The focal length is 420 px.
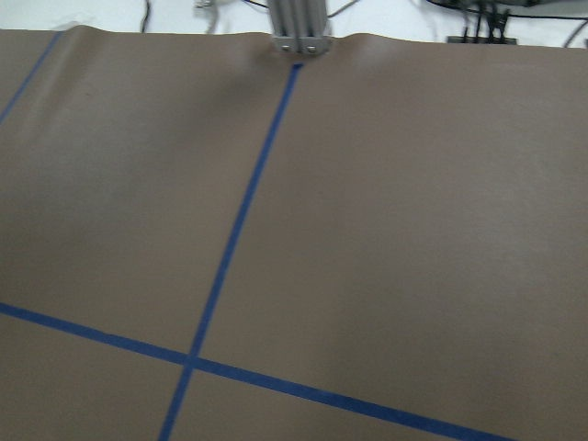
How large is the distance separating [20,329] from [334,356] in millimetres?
322

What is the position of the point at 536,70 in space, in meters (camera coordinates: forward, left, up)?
(0.440, -0.252, 0.155)

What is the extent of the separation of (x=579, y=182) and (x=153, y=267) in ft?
1.351

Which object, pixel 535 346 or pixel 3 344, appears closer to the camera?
pixel 535 346

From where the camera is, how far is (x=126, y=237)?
45.3 centimetres

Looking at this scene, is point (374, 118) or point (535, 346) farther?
point (374, 118)

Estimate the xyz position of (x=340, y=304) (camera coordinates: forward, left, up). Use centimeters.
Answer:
(37.8, -4.1, -7.7)

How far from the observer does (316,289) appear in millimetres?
388

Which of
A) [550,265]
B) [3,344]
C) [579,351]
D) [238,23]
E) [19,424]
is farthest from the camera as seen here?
[238,23]

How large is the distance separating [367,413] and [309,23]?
0.405m

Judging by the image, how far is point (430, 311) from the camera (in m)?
0.361

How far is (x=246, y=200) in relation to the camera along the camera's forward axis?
44.3cm

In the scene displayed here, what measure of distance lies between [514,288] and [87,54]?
607mm

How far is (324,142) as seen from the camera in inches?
17.87

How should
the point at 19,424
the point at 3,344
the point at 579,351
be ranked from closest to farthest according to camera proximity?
the point at 579,351 → the point at 19,424 → the point at 3,344

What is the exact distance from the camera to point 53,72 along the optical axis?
1.946 feet

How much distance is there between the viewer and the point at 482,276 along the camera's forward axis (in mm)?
364

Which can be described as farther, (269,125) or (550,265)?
(269,125)

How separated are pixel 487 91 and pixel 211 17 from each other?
0.496 metres

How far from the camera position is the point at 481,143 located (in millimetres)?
417

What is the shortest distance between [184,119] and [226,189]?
0.118 metres

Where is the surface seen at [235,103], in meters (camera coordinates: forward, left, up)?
(0.502, 0.069, 0.137)

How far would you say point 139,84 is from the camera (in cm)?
54.9
